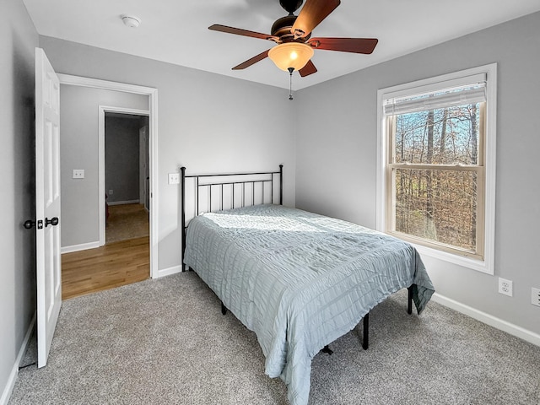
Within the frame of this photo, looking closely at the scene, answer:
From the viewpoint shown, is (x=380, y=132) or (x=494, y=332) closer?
(x=494, y=332)

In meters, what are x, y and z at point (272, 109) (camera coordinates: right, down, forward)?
(0.03, -1.30, 4.00)

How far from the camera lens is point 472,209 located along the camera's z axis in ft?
8.39

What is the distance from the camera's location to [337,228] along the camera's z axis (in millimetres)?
2748

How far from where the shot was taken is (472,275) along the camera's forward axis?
2.49 m

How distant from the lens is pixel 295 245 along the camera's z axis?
2.21 m

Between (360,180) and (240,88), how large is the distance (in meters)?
1.89

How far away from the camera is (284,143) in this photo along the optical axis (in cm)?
420

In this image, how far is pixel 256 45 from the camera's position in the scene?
2.65 meters

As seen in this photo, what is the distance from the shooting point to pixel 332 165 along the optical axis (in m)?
3.69

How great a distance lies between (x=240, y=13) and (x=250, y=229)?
1716 mm

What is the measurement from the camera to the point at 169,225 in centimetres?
328

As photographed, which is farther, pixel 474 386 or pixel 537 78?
pixel 537 78

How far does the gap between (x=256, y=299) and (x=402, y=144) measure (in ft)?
7.41

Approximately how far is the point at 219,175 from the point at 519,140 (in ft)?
9.42

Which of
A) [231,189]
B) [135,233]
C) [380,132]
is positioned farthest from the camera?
[135,233]

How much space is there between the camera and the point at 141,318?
2422 millimetres

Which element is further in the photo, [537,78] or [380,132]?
[380,132]

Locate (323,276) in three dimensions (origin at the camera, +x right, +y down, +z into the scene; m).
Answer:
(0.32, 0.44, 1.73)

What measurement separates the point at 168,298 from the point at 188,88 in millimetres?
2282

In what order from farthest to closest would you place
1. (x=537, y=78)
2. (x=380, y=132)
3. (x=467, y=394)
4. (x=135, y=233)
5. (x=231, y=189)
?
(x=135, y=233) → (x=231, y=189) → (x=380, y=132) → (x=537, y=78) → (x=467, y=394)

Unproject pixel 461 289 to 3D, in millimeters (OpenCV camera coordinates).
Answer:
(1712, 779, 2566)

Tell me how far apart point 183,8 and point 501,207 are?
2.82 meters
